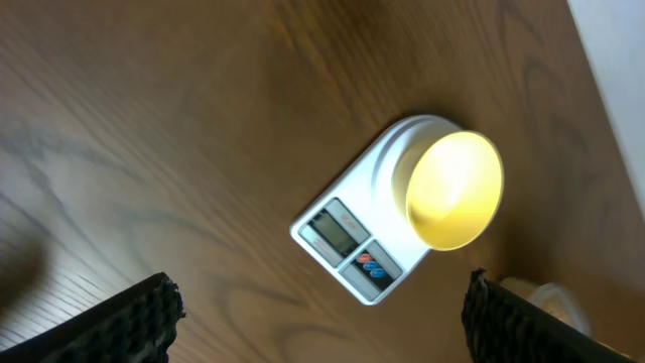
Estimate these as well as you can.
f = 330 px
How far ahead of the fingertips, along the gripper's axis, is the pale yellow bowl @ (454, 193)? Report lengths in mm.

250 millimeters

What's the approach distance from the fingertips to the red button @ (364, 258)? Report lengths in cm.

22.7 centimeters

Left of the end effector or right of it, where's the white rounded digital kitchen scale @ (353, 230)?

right

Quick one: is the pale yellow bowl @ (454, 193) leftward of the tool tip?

no

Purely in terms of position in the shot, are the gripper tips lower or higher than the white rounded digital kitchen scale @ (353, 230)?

lower

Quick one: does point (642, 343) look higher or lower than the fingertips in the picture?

lower

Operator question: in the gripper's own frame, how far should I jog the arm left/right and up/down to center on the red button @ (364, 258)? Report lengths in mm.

right: 44 millimeters, then down: 171 millimeters

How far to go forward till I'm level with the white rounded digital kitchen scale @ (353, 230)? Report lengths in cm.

22.8 centimeters

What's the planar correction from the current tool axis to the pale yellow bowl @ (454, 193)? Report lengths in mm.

right: 142 millimeters, then down: 98 millimeters

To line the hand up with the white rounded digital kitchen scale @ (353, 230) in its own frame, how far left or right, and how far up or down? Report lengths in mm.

right: 30 millimeters, then down: 132 millimeters

